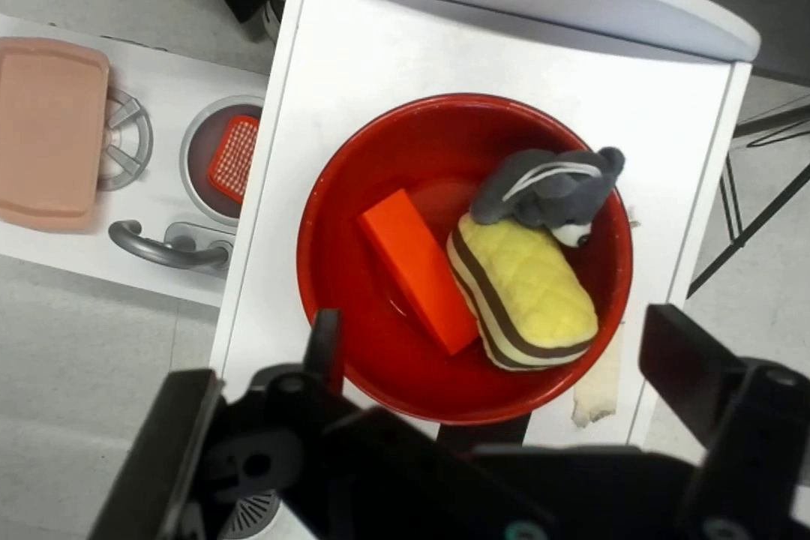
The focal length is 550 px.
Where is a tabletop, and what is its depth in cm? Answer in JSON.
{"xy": [168, 105], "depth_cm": 70.2}
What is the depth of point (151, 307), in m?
1.207
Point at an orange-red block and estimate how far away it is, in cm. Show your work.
Location: (418, 271)
Edge pixels: (379, 203), (467, 345)
Size in the image = sqrt((467 - 379)^2 + (345 - 203)^2) = 167 px
True size: about 9.2 cm
Distance from the camera = focal length * true size / size in the image = 550 * 9.2 / 167 = 30.3 cm
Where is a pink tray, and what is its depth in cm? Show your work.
Location: (44, 134)
Edge pixels: (29, 228), (56, 40)
Size in the image = sqrt((56 - 29)^2 + (228 - 40)^2) = 190 px
True size: about 23.2 cm
Distance from the camera = focal length * true size / size in the image = 550 * 23.2 / 190 = 67.2 cm
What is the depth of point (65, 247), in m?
0.713
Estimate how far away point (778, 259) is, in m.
1.178
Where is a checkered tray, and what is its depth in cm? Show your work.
Location: (235, 157)
Edge pixels: (223, 193), (240, 116)
Size in the image = sqrt((240 - 223)^2 + (193 - 116)^2) = 79 px
True size: about 10.4 cm
Distance from the camera = focal length * true size / size in the image = 550 * 10.4 / 79 = 72.4 cm
